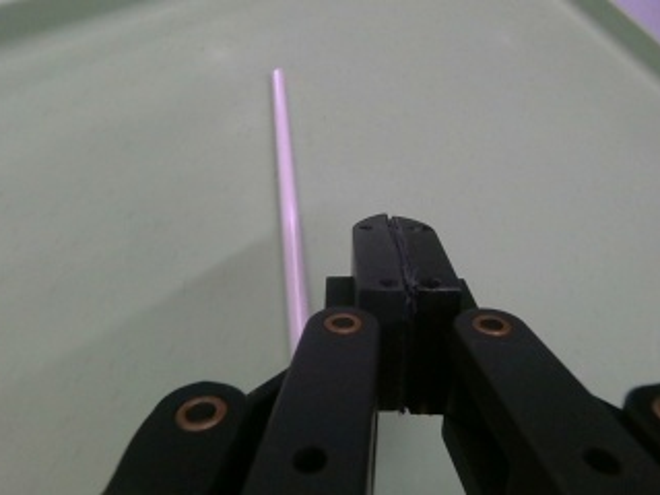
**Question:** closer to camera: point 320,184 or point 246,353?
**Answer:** point 246,353

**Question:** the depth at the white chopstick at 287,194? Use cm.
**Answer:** about 13.6 cm

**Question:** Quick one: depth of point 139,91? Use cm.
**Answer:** about 13.8 cm

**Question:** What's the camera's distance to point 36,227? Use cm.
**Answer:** about 11.3 cm

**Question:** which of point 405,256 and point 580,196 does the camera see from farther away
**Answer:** point 580,196

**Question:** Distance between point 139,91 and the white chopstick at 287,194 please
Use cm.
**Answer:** about 5.6 cm

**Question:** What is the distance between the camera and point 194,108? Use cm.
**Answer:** about 14.1 cm

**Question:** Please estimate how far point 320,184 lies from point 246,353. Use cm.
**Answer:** about 5.7 cm

